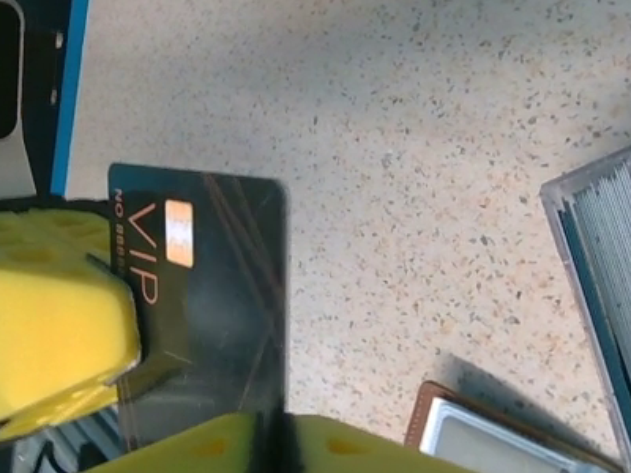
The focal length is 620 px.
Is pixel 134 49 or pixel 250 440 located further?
pixel 134 49

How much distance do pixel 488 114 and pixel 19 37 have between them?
208 millimetres

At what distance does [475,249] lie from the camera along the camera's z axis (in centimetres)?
30.0

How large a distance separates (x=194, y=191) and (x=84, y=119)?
0.601 meters

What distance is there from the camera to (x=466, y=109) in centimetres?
30.4

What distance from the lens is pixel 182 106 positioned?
49.6cm

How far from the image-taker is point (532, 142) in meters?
0.279

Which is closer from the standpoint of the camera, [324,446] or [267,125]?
[324,446]

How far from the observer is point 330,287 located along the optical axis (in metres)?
0.370

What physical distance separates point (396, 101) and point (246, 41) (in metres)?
0.151

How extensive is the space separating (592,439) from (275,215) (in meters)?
0.223

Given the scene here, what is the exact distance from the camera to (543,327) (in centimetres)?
27.6

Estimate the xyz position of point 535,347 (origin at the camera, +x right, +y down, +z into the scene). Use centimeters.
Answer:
(9.5, 4.8, 27.8)

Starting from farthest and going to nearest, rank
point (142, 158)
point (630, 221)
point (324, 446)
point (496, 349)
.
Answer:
1. point (142, 158)
2. point (496, 349)
3. point (630, 221)
4. point (324, 446)

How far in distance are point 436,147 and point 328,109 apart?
83mm

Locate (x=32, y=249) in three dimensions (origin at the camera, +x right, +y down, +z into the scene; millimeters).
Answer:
(-62, 3, 131)

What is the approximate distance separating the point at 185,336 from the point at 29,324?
3.4 cm

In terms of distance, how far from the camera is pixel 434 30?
0.317 m

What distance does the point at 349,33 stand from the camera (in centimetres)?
36.1

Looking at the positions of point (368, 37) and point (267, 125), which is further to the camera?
point (267, 125)

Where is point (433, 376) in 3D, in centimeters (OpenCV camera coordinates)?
(5.8, 7.0, 31.7)

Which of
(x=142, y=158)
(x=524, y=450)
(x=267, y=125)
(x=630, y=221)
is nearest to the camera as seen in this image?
(x=630, y=221)

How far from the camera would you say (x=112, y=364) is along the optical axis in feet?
0.387
